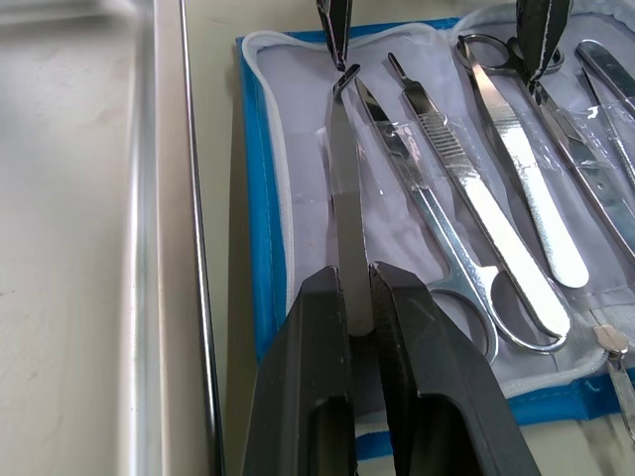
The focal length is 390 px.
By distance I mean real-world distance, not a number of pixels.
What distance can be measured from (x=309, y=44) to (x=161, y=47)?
0.062 metres

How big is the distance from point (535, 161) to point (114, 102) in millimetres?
167

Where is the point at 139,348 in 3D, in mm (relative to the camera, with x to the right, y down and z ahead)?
(-51, 32, 110)

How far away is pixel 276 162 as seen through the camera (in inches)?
4.96

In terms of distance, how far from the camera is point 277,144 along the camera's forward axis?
5.12 inches

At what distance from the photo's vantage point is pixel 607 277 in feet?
0.368

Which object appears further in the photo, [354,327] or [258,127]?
[258,127]

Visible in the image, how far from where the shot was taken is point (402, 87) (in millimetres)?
155

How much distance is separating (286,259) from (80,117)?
0.120m

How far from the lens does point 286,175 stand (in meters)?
0.123

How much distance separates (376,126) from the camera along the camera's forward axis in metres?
0.141

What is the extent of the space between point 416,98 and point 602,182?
7.1 centimetres

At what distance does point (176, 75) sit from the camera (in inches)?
6.00

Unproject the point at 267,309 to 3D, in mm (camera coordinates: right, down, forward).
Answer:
(-13, 19, 101)

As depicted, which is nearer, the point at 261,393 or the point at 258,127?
the point at 261,393

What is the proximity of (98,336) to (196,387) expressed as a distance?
4.1cm

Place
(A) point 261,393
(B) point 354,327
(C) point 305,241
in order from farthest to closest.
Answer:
(C) point 305,241
(B) point 354,327
(A) point 261,393

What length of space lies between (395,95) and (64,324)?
5.50 inches

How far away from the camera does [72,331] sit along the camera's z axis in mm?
116

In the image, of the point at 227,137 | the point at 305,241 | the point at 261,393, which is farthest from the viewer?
the point at 227,137

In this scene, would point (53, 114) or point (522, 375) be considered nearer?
point (522, 375)

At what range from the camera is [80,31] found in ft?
0.634

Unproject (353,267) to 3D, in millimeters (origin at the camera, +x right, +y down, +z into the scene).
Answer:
(9, 8, 103)
